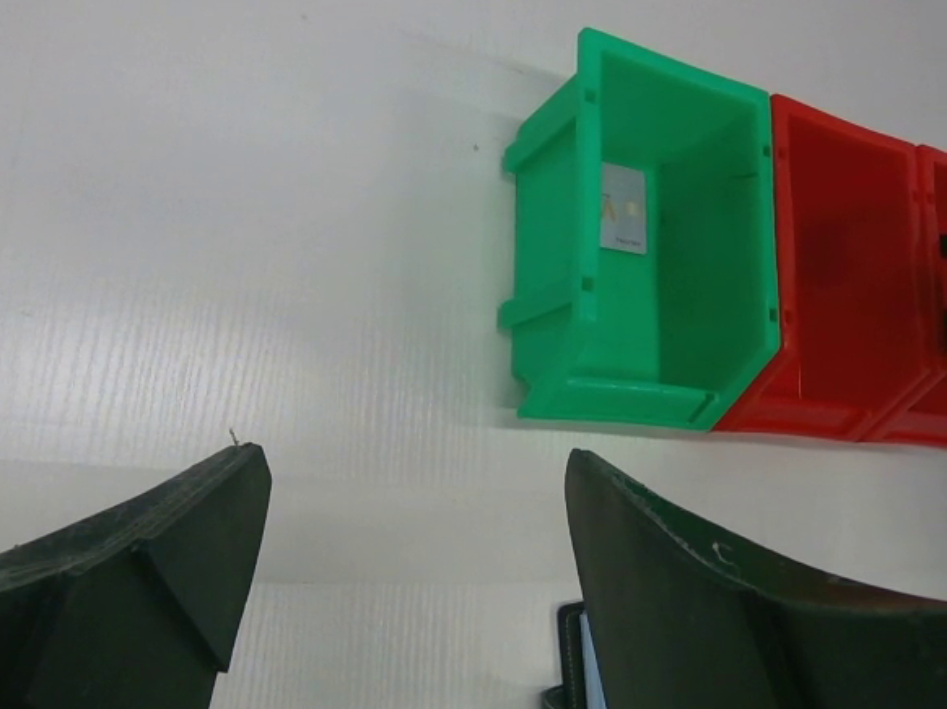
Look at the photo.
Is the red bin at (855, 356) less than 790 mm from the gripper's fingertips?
yes
